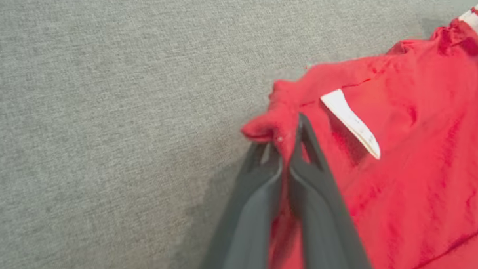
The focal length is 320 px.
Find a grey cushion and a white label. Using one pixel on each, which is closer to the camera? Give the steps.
Grey cushion: pixel (84, 29), depth ~ 17.9 cm
White label: pixel (335, 102), depth ~ 20.1 cm
Compare the depths: 17.9 < 20.1
Closer to the camera: grey cushion
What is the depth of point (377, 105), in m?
0.22
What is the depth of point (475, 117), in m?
0.27
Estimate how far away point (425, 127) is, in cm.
23.4
